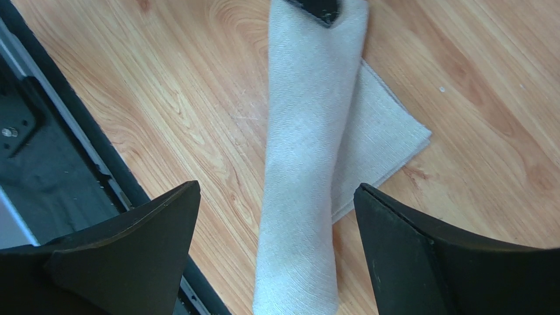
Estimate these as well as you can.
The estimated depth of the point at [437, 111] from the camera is 19.2 centimetres.
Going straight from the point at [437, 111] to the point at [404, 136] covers 2.7 centimetres.
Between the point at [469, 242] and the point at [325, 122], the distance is 12.5 centimetres.
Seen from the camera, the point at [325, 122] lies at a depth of 18.7 centimetres.
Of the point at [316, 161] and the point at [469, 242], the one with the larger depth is the point at [316, 161].
